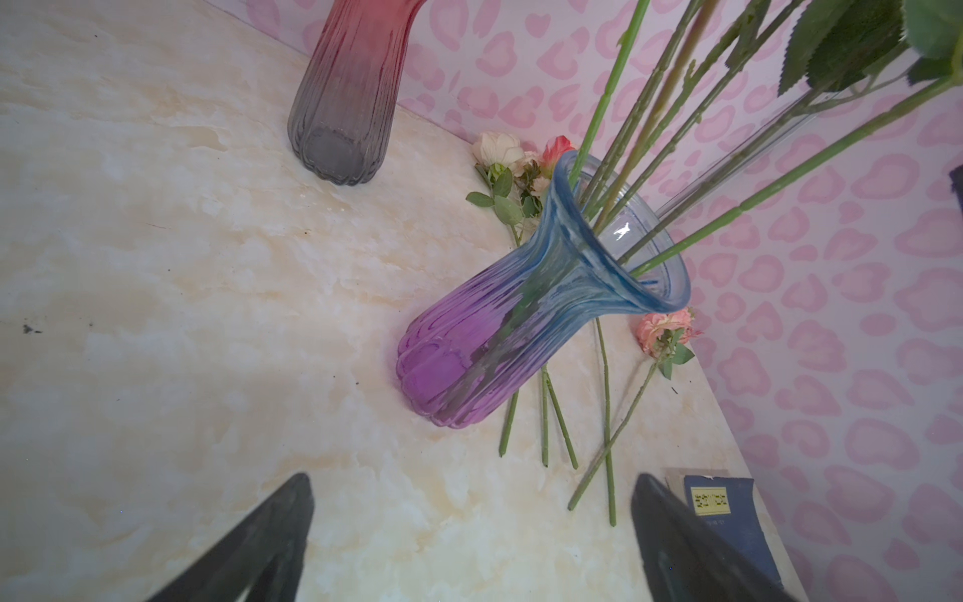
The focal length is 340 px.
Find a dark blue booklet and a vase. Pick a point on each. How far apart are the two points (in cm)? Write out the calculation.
Dark blue booklet: at (717, 496), depth ≈ 45.8 cm
Vase: at (473, 347), depth ≈ 24.3 cm
Gap across the image ≈ 40.0 cm
Depth gap = 45.8 - 24.3 = 21.5 cm
Total distance = sqrt(gap across the image^2 + depth gap^2) = sqrt(40.0^2 + 21.5^2) = 45.4 cm
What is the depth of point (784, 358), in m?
0.616
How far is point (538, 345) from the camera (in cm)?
22.2
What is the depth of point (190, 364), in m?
0.233
